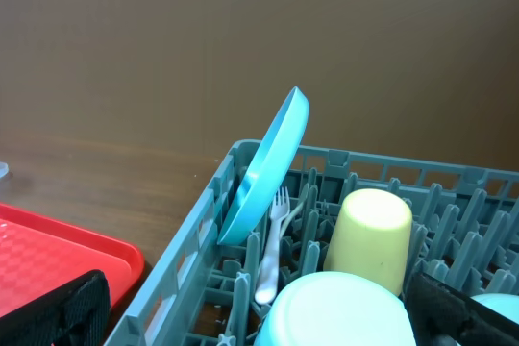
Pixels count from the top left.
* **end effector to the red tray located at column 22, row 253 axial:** 0.21 m
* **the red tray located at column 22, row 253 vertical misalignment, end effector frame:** 0.16 m down
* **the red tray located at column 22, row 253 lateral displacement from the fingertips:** 0.27 m left
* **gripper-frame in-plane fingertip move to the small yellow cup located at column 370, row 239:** 0.09 m right, 0.08 m down
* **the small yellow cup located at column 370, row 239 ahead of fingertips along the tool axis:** 0.13 m
